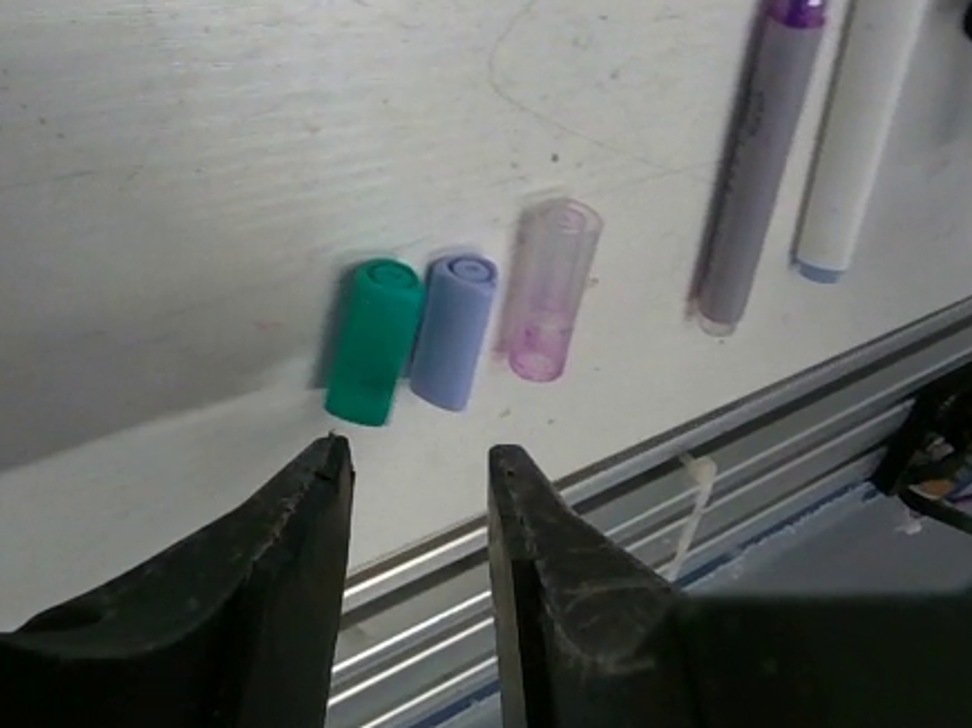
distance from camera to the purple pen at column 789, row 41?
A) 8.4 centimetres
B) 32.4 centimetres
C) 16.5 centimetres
C
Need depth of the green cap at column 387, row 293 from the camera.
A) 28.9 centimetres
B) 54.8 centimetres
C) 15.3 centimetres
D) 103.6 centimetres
C
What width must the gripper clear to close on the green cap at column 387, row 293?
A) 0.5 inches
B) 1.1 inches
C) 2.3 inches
A
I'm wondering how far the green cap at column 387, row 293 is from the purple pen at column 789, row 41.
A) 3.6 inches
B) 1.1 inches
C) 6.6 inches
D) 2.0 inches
A
